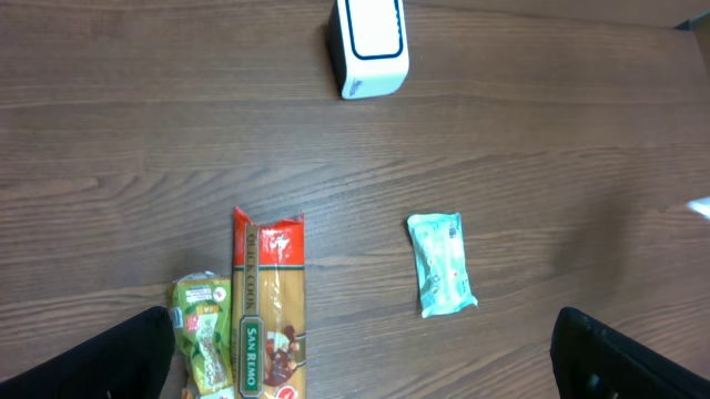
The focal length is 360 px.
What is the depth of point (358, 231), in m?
0.470
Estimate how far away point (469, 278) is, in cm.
50.4
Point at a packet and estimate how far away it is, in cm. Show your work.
Position in the image: (447, 297)
Edges: (434, 214), (450, 312)
Size in the image = √((450 − 434)² + (312 − 214)²) = 99 px
True size ≈ 13.3 cm
Depth = focal length × true size ÷ size in the image = 360 × 13.3 ÷ 99 = 48.4 cm
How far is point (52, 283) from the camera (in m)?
0.362
